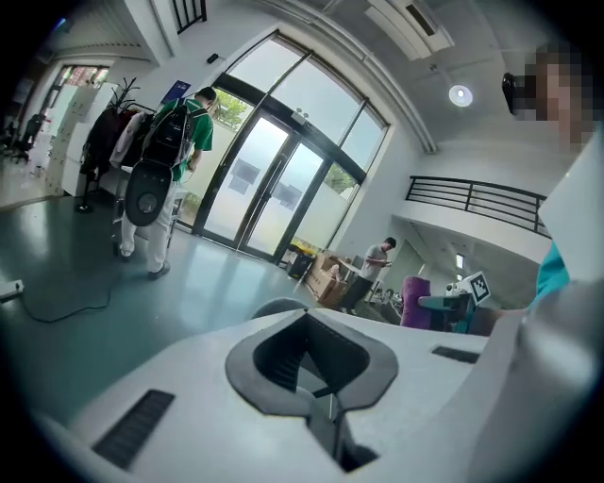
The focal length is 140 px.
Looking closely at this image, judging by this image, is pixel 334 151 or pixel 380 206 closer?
pixel 334 151

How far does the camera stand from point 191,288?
1.140 metres

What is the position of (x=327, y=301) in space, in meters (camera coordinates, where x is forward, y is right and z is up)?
(2.286, 0.440, -1.080)

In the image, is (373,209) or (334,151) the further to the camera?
(373,209)

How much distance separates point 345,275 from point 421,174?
3.497 metres

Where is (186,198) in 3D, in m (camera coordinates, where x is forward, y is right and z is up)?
(1.938, -1.897, 0.657)

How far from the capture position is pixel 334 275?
2337 mm

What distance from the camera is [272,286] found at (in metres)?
2.041

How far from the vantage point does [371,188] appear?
111.42 inches

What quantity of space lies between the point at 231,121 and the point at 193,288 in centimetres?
250.3

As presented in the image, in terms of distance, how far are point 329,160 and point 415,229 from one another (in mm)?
3621

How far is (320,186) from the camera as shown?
2.698 meters

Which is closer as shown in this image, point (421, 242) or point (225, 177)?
point (225, 177)

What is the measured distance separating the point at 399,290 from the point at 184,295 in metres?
6.584

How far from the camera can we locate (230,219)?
2328 millimetres

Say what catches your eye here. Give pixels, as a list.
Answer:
- railed balcony [471, 201]

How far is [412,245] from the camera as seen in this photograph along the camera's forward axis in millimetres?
4212

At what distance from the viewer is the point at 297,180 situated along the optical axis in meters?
2.537
